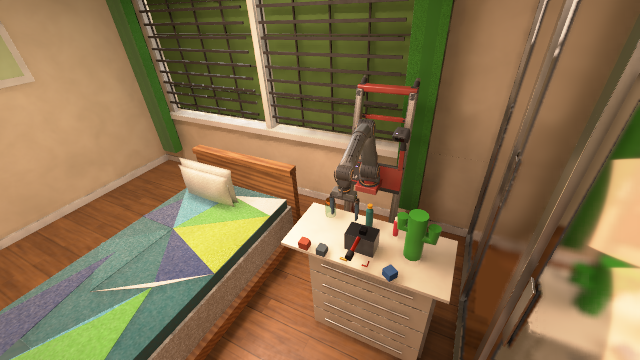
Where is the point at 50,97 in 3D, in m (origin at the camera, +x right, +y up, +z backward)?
(-3.006, 0.920, -3.180)

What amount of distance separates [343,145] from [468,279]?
1.590 metres

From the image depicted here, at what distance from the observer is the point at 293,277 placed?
2.555m

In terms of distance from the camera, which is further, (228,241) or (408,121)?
(228,241)

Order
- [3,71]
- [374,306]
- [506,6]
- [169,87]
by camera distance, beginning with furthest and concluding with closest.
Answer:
[169,87] > [3,71] > [506,6] > [374,306]

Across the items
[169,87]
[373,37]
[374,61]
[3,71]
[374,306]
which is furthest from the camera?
[169,87]

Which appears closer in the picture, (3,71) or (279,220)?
(279,220)

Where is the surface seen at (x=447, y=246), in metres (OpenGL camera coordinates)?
(0.765, -0.399, -1.711)

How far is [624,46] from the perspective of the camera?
1.987ft

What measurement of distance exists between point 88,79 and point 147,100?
63.5cm

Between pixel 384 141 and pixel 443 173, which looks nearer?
pixel 443 173

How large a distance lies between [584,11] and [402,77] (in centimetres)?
151.2

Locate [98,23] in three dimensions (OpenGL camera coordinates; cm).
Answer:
(-266.8, 188.5, -343.5)

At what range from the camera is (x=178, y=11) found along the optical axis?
316.8cm

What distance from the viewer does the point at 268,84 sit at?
303.7 cm

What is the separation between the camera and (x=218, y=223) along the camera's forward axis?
2.343m

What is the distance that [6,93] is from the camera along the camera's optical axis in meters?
2.871

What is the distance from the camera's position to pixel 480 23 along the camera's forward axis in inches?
77.53

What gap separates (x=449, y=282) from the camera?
150.1 cm

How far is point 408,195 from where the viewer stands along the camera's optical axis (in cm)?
270.3

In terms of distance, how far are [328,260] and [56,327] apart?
162.3 centimetres

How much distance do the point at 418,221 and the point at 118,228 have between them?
3.331m

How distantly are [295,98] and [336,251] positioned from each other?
185.7cm
